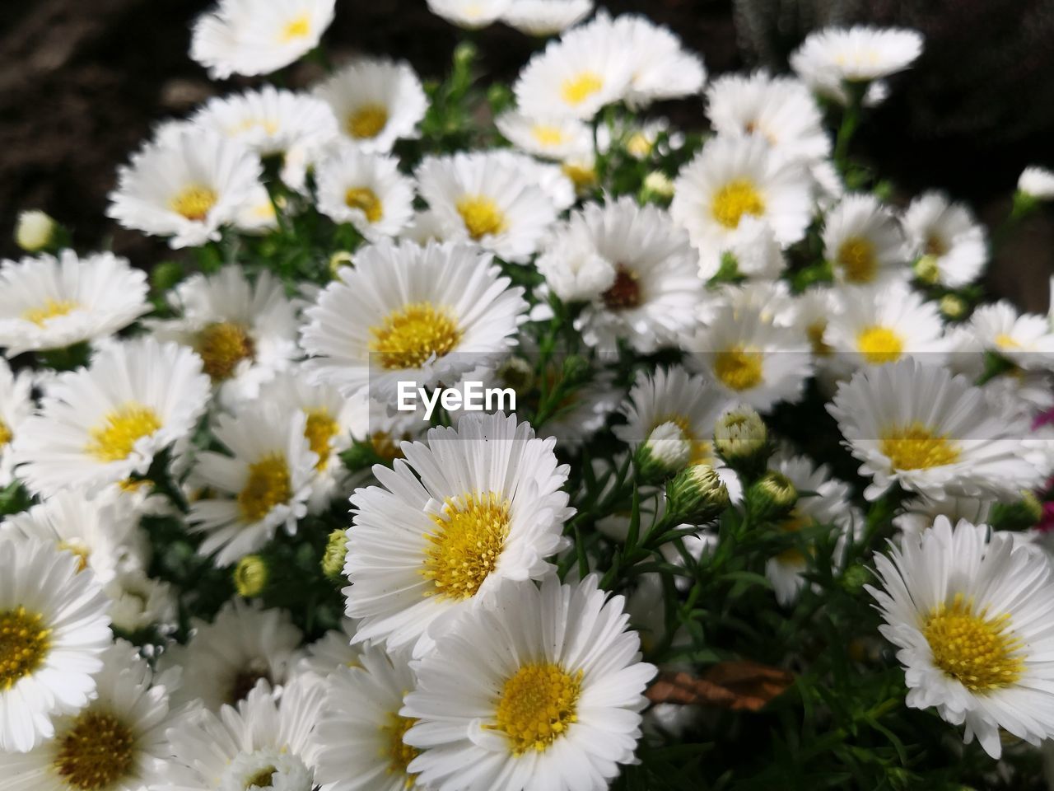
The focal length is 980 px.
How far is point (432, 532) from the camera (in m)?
0.119
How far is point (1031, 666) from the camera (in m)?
0.122
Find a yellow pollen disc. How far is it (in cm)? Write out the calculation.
Position in the image: (466, 543)
Opposite edges: (440, 594), (492, 492)
Size in the image = √((492 − 440)² + (594 − 492)²) = 114 px
Actual size ≈ 1.4 cm
Depth = focal length × actual size ÷ size in the image = 980 × 1.4 ÷ 114 = 12.0 cm
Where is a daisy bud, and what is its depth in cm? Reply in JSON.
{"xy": [698, 493], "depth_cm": 11.8}
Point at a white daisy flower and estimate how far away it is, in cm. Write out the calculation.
Position in the image: (452, 526)
Opposite edges: (349, 615), (553, 440)
Size in the image = √((553 − 349)² + (615 − 440)²) = 269 px
Actual size ≈ 3.2 cm
Depth = focal length × actual size ÷ size in the image = 980 × 3.2 ÷ 269 = 11.7 cm
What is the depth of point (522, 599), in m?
0.109
